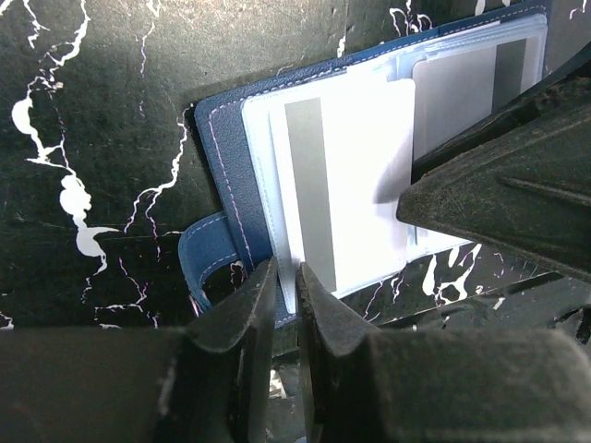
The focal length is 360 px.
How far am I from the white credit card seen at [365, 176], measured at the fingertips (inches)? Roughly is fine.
Around 2 in.
